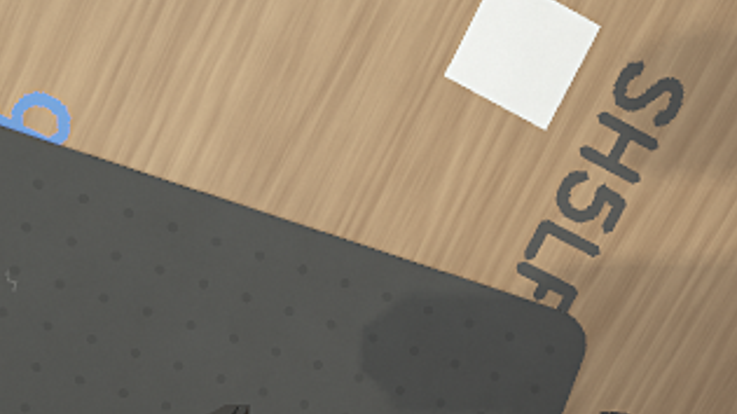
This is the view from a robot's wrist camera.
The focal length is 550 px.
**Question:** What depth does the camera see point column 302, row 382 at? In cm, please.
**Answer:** 17.0 centimetres

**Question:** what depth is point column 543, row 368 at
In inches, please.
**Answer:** 6.7 inches

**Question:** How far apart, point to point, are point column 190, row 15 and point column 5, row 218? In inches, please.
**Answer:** 3.2 inches

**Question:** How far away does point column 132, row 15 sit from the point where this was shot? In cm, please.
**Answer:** 16.8 centimetres

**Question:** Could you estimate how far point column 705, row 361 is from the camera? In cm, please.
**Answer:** 17.2 centimetres

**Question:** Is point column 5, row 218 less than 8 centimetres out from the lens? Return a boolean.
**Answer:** false

